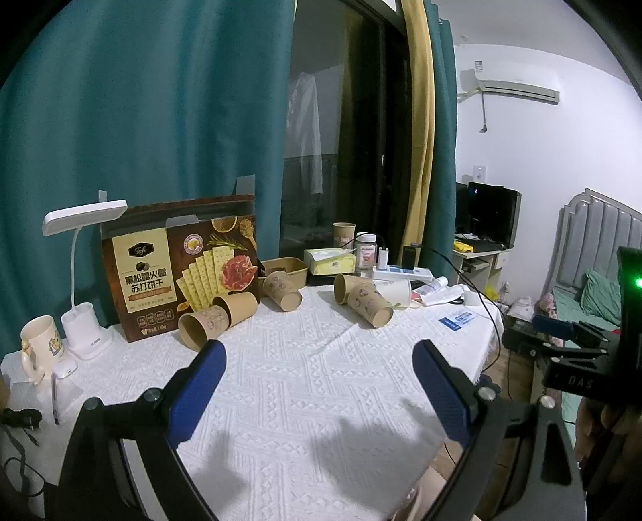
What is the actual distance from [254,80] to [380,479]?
78.5cm

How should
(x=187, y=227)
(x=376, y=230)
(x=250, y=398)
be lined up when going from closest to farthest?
1. (x=250, y=398)
2. (x=187, y=227)
3. (x=376, y=230)

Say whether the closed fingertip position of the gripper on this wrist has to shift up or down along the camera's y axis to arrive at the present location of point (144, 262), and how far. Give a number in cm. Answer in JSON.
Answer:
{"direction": "up", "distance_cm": 5.4}

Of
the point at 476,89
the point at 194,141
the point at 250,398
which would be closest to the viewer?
the point at 250,398

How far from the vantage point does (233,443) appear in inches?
9.46

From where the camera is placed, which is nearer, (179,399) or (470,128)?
(179,399)

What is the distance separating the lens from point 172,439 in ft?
0.18

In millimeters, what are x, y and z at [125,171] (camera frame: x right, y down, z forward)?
(-415, -219, 379)

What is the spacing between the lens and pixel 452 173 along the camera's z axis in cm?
103.3

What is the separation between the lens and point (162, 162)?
1.437ft

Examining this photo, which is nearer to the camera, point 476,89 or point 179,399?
point 179,399

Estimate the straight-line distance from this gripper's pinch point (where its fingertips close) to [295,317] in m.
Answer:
0.42

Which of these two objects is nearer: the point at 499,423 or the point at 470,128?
the point at 499,423

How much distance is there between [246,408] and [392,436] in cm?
20.4

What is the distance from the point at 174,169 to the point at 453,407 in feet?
2.06

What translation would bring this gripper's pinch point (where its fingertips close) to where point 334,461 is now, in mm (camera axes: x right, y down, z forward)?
(20, 188, 99)

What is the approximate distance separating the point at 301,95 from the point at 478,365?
1.59 m

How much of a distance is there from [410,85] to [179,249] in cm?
133.8

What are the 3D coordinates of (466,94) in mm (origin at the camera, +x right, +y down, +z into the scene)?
(1380, -1659, 1522)

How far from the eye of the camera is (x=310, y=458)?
0.23 meters

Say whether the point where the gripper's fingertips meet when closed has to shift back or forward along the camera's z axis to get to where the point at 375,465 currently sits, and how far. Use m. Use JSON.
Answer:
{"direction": "forward", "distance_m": 0.091}

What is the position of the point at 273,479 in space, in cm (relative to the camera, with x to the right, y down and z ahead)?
(-4.9, 23.1, 20.0)

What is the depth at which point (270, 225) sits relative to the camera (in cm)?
66.6

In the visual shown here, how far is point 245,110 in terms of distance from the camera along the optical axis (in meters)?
0.49

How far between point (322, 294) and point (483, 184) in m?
1.78

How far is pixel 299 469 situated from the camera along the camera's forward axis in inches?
8.54

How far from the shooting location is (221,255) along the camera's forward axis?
49.3 cm
